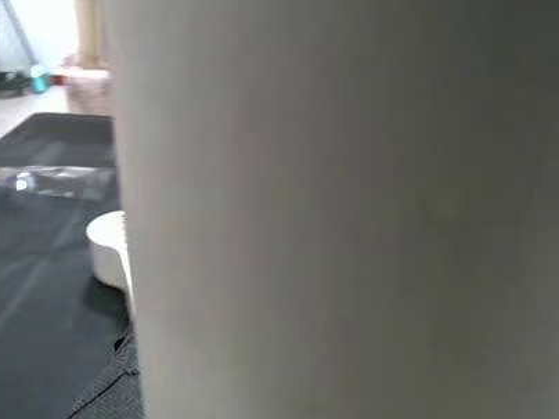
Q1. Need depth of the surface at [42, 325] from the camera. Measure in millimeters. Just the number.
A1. 345

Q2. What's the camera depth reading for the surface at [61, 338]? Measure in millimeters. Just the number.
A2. 336

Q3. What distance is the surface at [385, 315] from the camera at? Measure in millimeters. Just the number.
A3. 46

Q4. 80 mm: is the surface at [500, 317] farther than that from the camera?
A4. no

